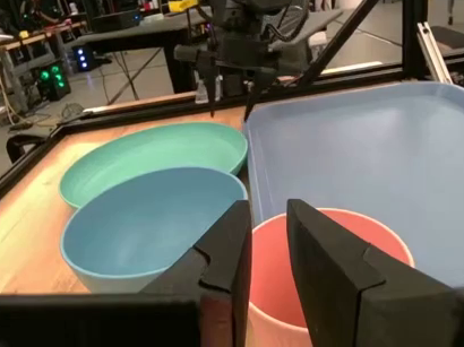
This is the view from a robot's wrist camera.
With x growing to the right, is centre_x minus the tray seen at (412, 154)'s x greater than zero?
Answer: no
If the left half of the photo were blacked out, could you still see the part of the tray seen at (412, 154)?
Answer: yes
